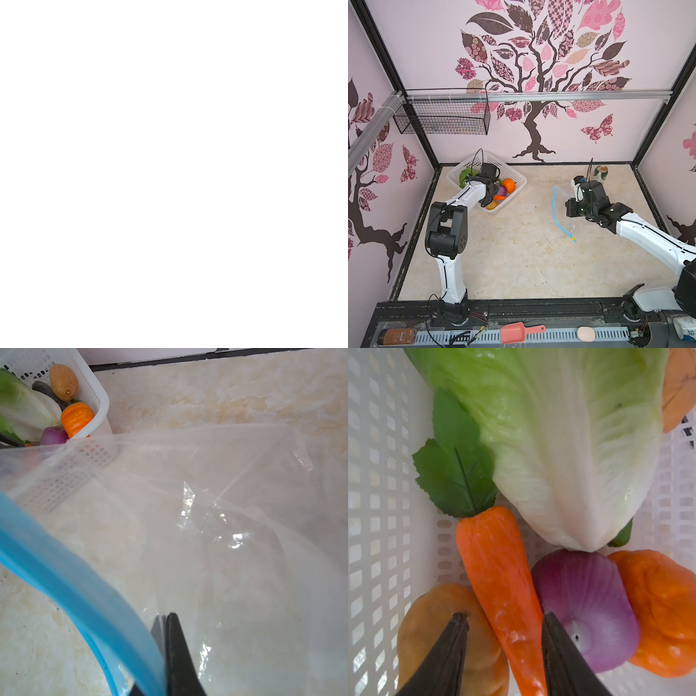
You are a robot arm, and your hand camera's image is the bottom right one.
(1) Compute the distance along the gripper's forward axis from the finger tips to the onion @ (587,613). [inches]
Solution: 0.4 in
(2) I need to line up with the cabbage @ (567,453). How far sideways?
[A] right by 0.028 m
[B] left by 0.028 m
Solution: A
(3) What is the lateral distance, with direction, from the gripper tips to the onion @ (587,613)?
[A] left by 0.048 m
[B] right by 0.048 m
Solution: B
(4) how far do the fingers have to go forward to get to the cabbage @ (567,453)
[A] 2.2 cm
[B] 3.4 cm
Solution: A
